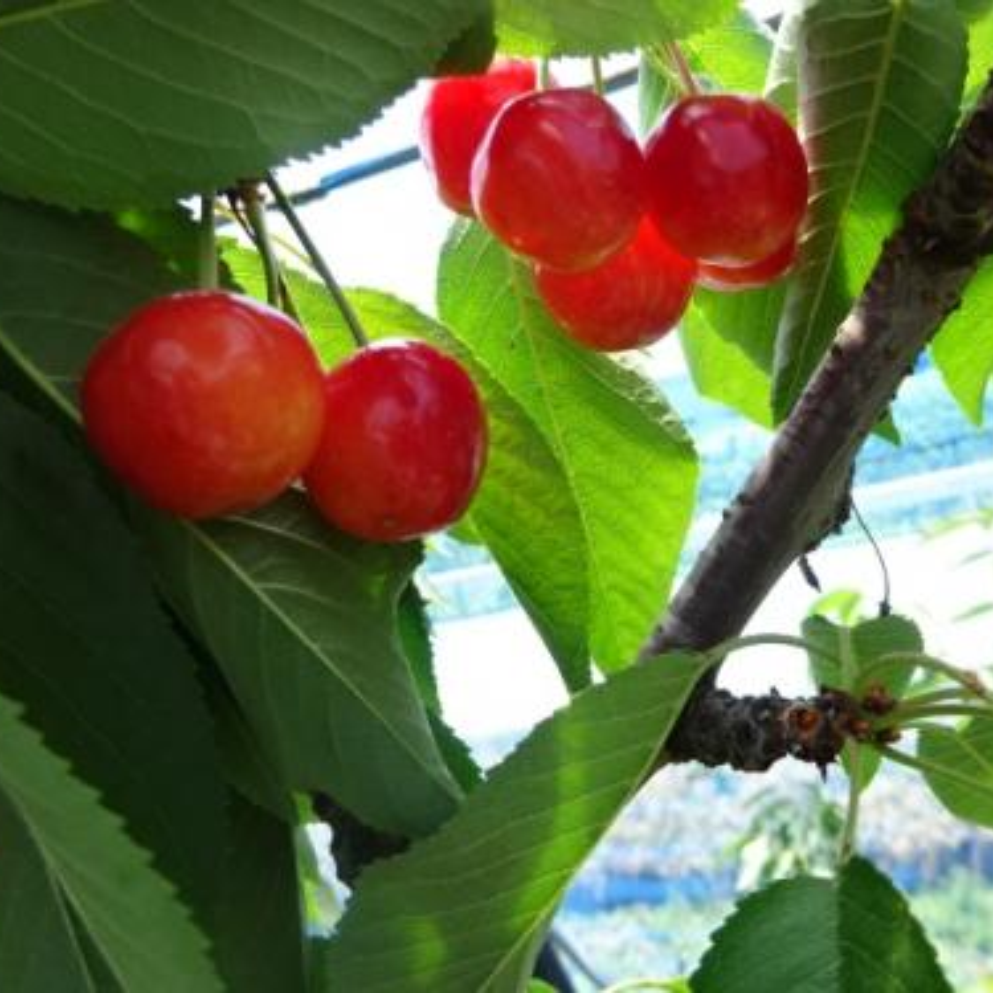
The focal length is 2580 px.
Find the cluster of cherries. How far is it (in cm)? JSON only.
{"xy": [284, 419], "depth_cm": 26.5}
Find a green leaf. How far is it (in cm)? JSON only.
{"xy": [581, 438], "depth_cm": 34.9}
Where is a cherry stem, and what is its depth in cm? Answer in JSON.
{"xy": [319, 263], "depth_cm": 30.3}
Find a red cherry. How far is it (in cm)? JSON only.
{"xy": [205, 403], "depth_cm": 26.1}
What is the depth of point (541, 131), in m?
0.293
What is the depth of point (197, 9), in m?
0.260
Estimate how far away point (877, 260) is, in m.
0.299
